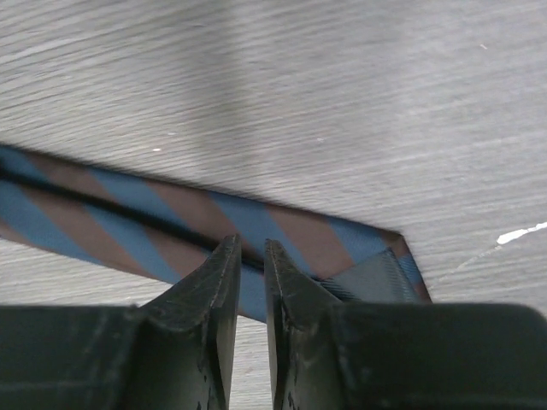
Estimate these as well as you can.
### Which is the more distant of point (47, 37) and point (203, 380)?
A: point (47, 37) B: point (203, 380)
A

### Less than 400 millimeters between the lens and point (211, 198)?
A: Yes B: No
A

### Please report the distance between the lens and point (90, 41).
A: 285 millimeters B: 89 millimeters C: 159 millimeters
C

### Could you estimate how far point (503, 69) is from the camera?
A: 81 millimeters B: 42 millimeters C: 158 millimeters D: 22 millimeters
C

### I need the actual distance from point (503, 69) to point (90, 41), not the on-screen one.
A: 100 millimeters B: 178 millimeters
B

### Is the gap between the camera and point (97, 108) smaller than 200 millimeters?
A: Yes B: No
A

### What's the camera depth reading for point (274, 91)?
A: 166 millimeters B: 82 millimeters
A

